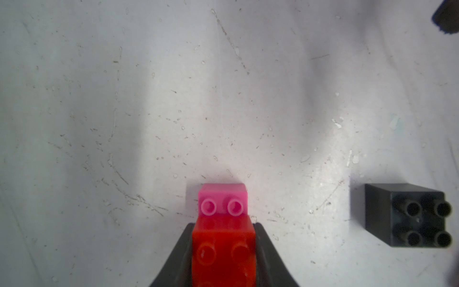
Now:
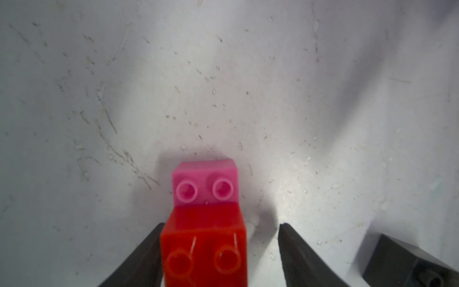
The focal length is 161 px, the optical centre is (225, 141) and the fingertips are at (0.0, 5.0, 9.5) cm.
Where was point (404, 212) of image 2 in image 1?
[377, 157]
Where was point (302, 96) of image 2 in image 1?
[247, 102]
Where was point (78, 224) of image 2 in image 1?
[122, 261]
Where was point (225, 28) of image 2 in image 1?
[175, 83]
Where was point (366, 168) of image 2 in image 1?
[324, 135]
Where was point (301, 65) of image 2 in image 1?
[237, 82]
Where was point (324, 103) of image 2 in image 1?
[266, 100]
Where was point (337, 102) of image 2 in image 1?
[276, 95]
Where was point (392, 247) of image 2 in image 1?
[378, 192]
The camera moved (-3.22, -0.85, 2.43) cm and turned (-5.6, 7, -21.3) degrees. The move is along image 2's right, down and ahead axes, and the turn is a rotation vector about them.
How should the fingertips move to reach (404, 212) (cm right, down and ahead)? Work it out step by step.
Same point in image 1: (377, 157)
Lens distortion: small
Corrected for the turn = (377, 157) rotated by (5.6, -7, 21.3) degrees = (330, 185)
Disparity in x = 330 - 404 = -74 px
Pixels from centre = 330 - 225 = 105 px
Depth = (focal length * move right - pixels from centre * move ahead) / disparity = (161 * (-3.22) - 105 * 2.43) / (-74) = (-518.42 - 255.15) / (-74) = -773.57 / (-74) = 10.5 cm
Right of the camera ≈ 11.7 cm
Down from the camera ≈ 4.3 cm
Offset = (right, down, depth) - fingertips = (11.7, 4.3, 10.5) - (0.0, 5.0, 9.5) = (11.7, -0.7, 1.0) cm
Between the fingers? no
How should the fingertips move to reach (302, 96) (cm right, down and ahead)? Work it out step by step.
Same point in image 1: (247, 102)
Lens distortion: small
Corrected for the turn = (247, 102) rotated by (5.6, -7, 21.3) degrees = (244, 93)
Disparity in x = 244 - 302 = -58 px
Pixels from centre = 244 - 225 = 19 px
Depth = (focal length * move right - pixels from centre * move ahead) / disparity = (161 * (-3.22) - 19 * 2.43) / (-58) = (-518.42 - 46.17) / (-58) = -564.59 / (-58) = 9.7 cm
Right of the camera = (x - centre x) * depth / focal length = (302 - 225) * 9.7 / 161 = 4.6 cm
Down from the camera = (y - centre y) * depth / focal length = (96 - 141) * 9.7 / 161 = -2.7 cm
Offset = (right, down, depth) - fingertips = (4.6, -2.7, 9.7) - (0.0, 5.0, 9.5) = (4.6, -7.7, 0.2) cm
Between the fingers? no
